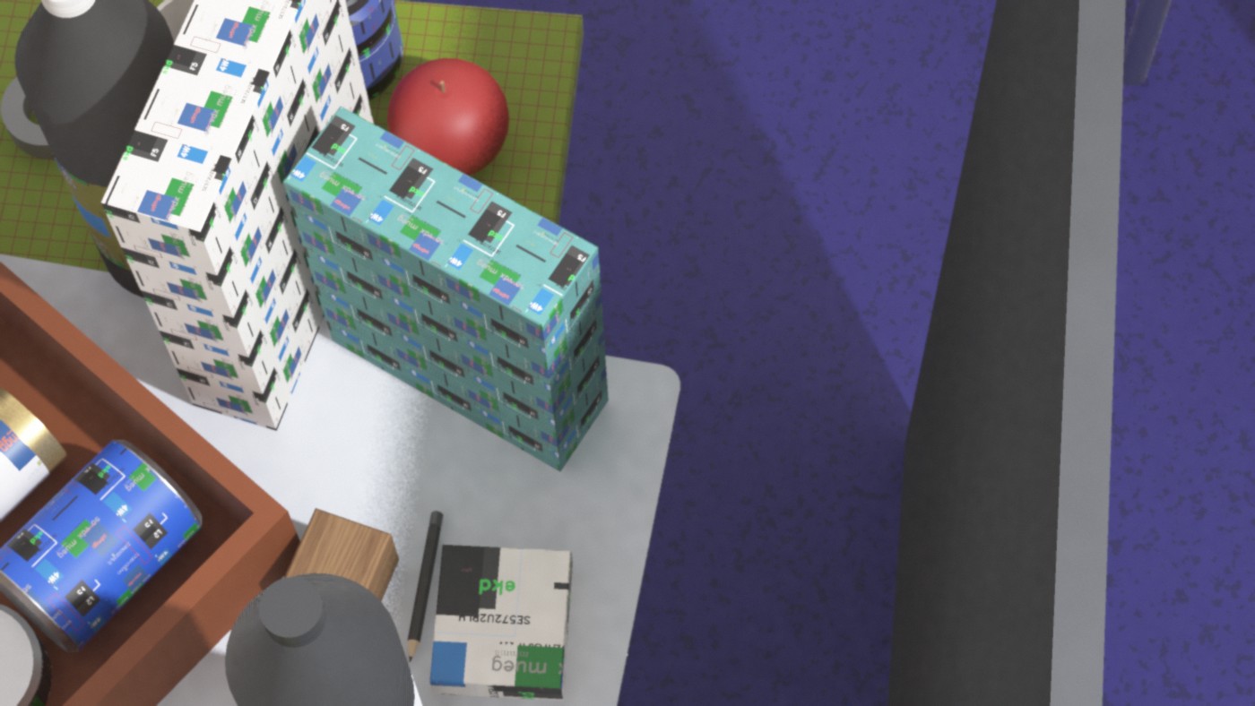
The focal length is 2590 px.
1. which is nearer, the can seen at (96, 544) or the bottle seen at (317, 648)
Answer in JSON.
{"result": "bottle"}
2. Range to the spot at pixel (98, 176), in m? Answer in JSON.
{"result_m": 1.48}
3. Say the depth of the pencil seen at (424, 581). Report lengths in m. Answer in JSON.
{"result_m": 1.55}
4. I want to know how far the box seen at (502, 623) is from the camera. Report lengths in m. Answer in JSON.
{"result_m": 1.52}
